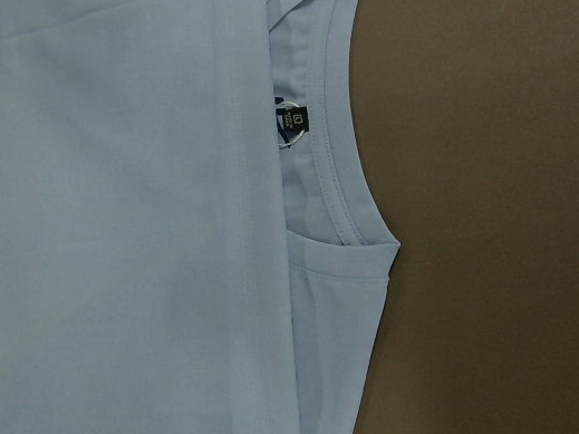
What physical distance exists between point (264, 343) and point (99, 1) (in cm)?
27.8

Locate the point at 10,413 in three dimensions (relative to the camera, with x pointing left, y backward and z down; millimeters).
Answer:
(184, -333, 130)

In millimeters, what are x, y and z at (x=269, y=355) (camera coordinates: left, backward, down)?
(11, -282, 75)

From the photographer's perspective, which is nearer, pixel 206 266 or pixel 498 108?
pixel 498 108

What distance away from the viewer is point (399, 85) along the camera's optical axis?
0.288 metres

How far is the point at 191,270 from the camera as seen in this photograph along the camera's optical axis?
30.9cm

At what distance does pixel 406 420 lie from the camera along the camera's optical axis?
0.836 ft

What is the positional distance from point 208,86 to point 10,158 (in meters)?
0.169

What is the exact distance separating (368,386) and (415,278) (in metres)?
0.060

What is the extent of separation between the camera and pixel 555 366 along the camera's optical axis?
239 millimetres

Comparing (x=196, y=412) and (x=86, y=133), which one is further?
(x=86, y=133)

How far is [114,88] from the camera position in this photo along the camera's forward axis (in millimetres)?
355

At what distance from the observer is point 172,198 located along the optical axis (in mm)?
323

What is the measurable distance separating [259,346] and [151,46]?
215 millimetres

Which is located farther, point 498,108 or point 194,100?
point 194,100

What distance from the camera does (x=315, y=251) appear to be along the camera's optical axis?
285 millimetres

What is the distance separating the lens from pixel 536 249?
0.251m

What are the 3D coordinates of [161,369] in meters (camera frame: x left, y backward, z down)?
(0.076, -0.303, 0.090)

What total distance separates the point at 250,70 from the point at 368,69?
2.87 inches

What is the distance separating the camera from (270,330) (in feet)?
0.933

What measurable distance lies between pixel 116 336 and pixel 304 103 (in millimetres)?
183

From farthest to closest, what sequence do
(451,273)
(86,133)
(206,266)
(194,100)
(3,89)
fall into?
1. (3,89)
2. (86,133)
3. (194,100)
4. (206,266)
5. (451,273)

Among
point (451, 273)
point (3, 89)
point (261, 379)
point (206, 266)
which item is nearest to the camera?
point (451, 273)
